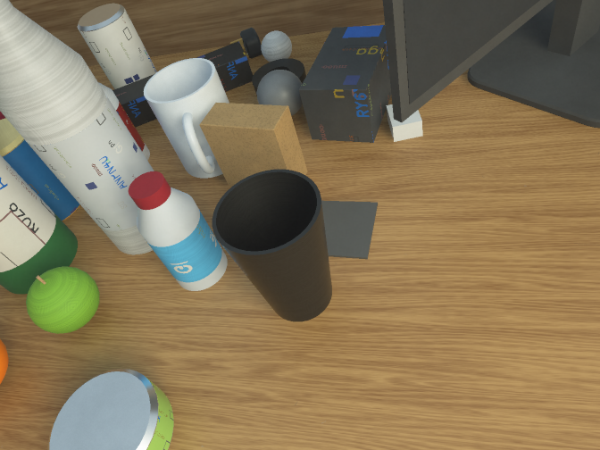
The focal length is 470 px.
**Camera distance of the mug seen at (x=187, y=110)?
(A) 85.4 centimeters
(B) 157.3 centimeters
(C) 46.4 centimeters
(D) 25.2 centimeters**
C

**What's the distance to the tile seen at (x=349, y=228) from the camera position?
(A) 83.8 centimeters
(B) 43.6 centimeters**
B

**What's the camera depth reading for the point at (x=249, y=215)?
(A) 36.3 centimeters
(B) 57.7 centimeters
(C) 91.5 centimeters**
A

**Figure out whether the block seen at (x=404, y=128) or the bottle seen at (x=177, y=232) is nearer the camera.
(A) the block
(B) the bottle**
B

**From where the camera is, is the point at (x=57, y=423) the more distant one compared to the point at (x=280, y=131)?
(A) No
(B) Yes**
A

